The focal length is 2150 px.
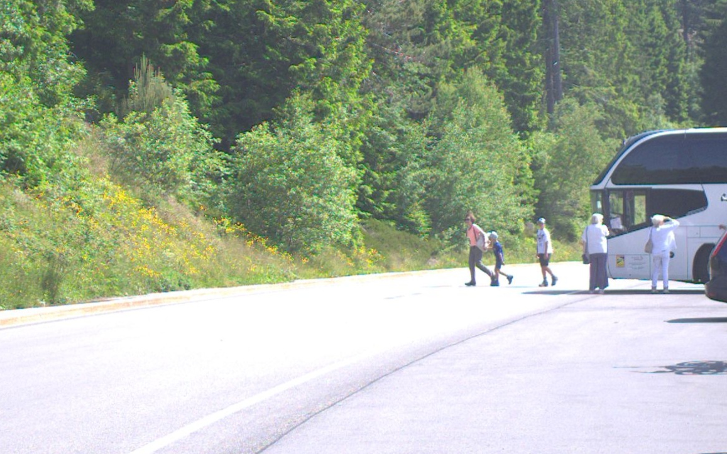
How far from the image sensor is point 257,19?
72.5 meters

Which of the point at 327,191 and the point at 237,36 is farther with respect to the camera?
the point at 237,36

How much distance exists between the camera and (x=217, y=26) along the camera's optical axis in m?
71.0

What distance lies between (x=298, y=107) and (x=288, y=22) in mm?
2765

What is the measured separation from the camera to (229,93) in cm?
7003

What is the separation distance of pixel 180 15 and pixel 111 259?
23689mm

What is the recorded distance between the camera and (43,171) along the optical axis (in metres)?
49.3

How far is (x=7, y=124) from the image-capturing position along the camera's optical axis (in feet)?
153

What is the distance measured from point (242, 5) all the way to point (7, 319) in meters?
40.3

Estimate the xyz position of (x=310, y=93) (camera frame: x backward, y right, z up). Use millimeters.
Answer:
(-71553, -1769, 4418)

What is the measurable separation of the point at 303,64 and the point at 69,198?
23.3m

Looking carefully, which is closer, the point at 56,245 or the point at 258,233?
the point at 56,245

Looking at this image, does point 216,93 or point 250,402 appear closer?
point 250,402

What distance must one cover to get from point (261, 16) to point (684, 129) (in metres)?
29.3

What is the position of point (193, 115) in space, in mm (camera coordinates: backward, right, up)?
(-61655, -4886, 3180)

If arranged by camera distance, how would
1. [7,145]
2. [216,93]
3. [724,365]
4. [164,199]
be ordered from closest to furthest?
1. [724,365]
2. [7,145]
3. [164,199]
4. [216,93]

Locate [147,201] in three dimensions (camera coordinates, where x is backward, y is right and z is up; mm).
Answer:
(-55459, -5582, 644)

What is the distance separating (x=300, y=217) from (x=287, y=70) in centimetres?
799

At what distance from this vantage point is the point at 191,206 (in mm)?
59863

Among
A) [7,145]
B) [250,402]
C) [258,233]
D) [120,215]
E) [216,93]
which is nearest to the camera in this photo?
[250,402]

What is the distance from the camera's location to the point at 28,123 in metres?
47.5

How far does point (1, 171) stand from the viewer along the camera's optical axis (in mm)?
47560

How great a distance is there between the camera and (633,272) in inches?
1788
